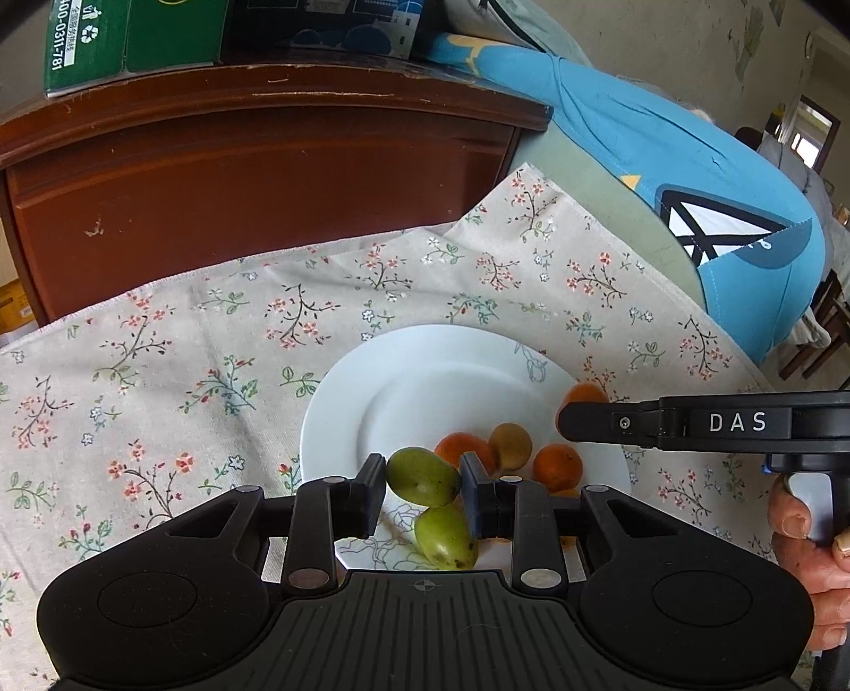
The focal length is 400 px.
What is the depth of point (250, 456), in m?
0.20
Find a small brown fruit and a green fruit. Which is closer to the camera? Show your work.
Small brown fruit: pixel (509, 446), depth ≈ 21.8 cm
Green fruit: pixel (423, 478), depth ≈ 14.7 cm
Depths: 14.7 < 21.8
Closer to the camera: green fruit
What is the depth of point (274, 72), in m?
0.18
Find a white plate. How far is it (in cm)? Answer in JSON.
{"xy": [426, 384], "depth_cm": 26.1}
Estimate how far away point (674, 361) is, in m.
0.30
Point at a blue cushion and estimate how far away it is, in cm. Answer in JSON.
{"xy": [691, 175], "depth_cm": 24.4}
